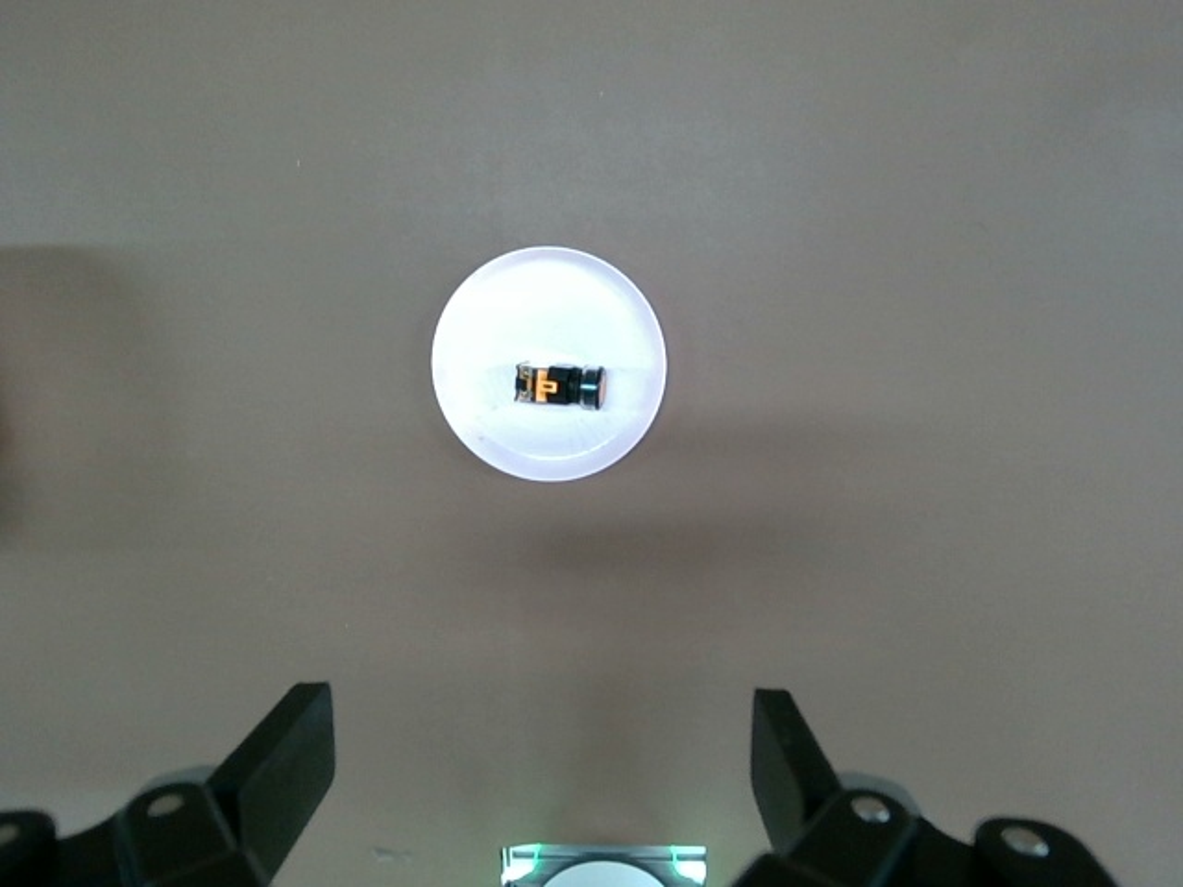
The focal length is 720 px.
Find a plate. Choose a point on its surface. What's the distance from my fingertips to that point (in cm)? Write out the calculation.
Where the fingertips would meet: at (548, 707), depth: about 16.4 cm
Plate: at (544, 305), depth: about 56.7 cm
Forward = object depth - fingertip depth = 56.7 - 16.4 = 40.3 cm
Right of the fingertips: about -3.0 cm
Down from the fingertips: about -17.1 cm
Total distance = sqrt(forward^2 + right^2 + down^2) = sqrt(40.3^2 + (-3.0)^2 + (-17.1)^2) = 43.9 cm
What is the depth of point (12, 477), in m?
0.615
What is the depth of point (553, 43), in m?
0.526
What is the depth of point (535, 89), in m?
0.534
